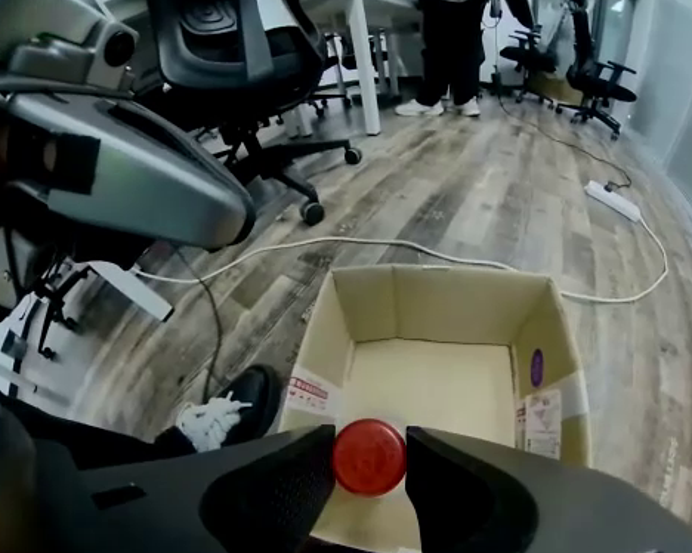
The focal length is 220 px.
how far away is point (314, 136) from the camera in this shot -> 130.1cm
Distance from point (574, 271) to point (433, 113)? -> 134.8cm
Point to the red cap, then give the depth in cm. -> (368, 459), 7.5cm
